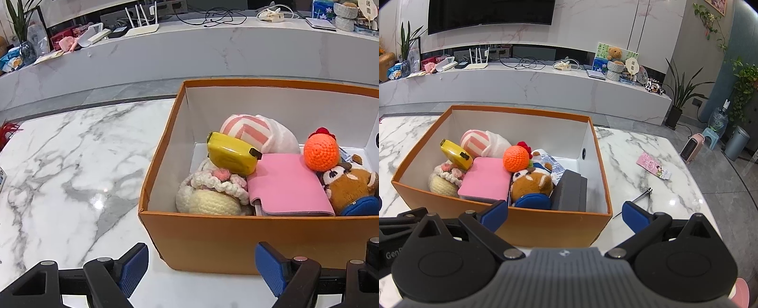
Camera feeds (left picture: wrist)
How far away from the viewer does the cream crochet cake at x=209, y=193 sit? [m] 0.250 m
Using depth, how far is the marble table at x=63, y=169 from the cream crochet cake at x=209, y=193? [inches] 12.1 in
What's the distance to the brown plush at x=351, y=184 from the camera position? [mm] 219 mm
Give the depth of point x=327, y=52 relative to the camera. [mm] 1225 mm
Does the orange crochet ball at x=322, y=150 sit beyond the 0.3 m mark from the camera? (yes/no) no
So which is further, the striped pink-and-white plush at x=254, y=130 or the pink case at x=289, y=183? the striped pink-and-white plush
